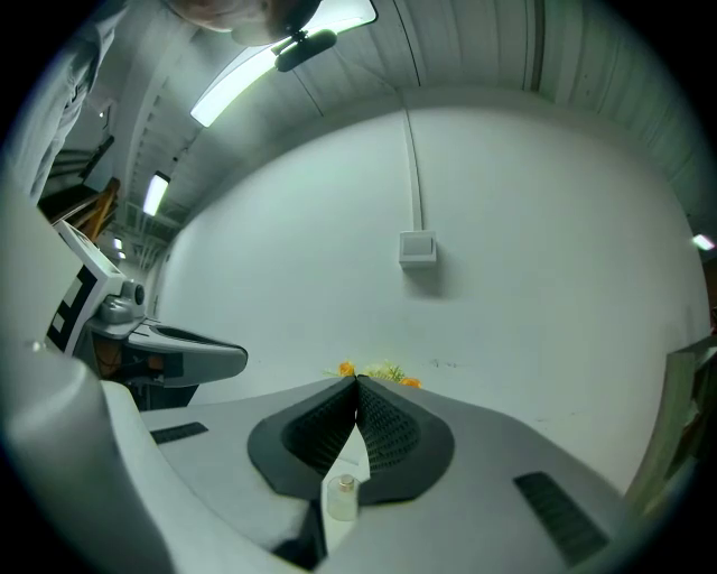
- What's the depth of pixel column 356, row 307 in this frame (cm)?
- That's 44.2 cm.
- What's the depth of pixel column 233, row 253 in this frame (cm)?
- That's 78.0 cm.
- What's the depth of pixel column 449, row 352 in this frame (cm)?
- That's 33.5 cm.
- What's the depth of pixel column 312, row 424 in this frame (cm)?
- That's 6.0 cm.
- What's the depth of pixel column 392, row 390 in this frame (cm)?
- That's 8.4 cm.
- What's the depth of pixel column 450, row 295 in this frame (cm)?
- That's 36.5 cm.
